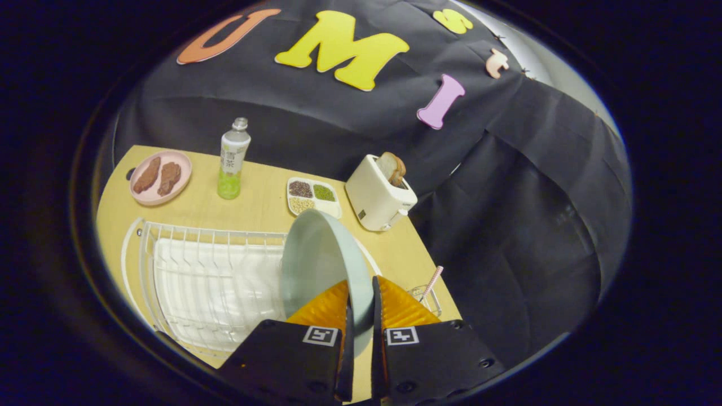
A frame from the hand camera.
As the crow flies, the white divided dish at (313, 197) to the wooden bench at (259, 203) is 0.16 meters.
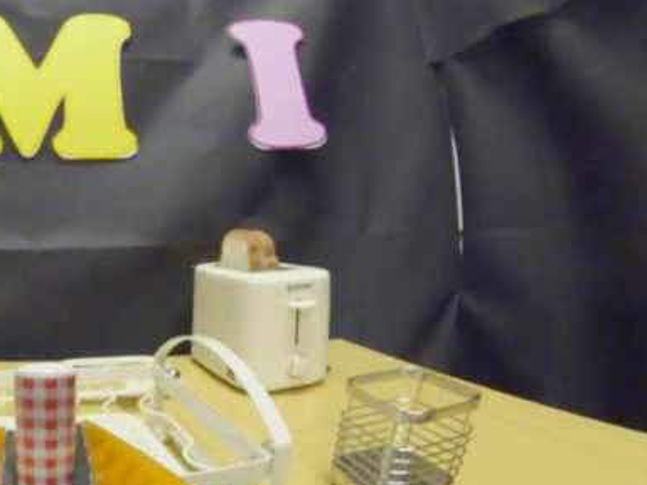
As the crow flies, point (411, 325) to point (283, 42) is 0.69 meters.
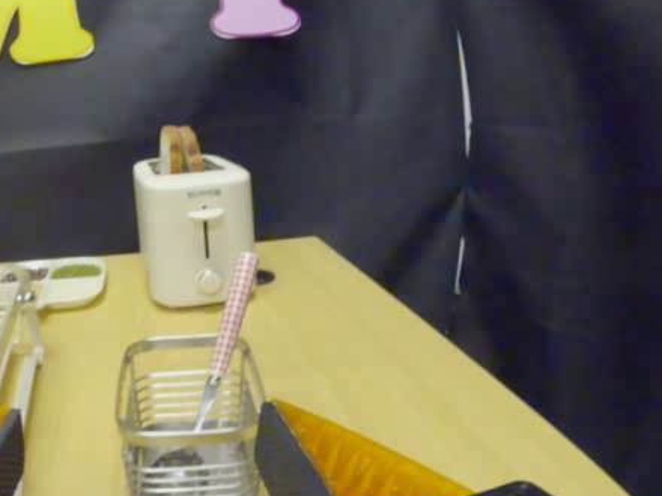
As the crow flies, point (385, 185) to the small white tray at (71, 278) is 0.59 meters.
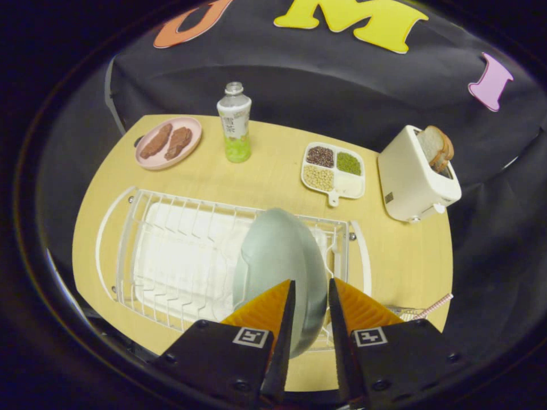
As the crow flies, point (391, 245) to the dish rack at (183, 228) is 0.46 meters.
